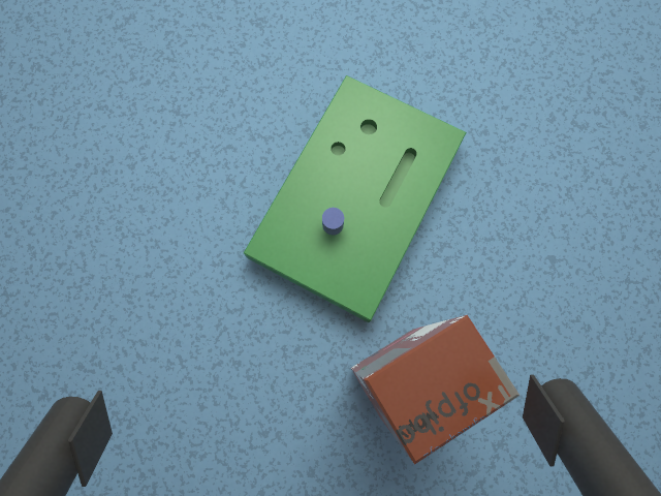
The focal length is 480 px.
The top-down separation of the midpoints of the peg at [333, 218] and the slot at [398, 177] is 3.9 centimetres.
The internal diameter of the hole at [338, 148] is 0.7 centimetres.
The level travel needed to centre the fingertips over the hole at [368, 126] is 12.1 centimetres.
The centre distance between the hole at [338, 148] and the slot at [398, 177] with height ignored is 3.2 centimetres.
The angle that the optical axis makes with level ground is 78 deg.
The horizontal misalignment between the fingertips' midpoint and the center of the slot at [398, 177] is 9.9 centimetres.
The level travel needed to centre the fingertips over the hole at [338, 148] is 10.8 centimetres.
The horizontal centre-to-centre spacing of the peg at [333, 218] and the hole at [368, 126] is 5.3 centimetres.
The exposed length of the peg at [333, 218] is 1.2 centimetres.
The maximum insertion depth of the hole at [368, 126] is 0.5 centimetres.
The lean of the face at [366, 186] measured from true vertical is 90 deg.
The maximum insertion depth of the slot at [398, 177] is 0.6 centimetres.
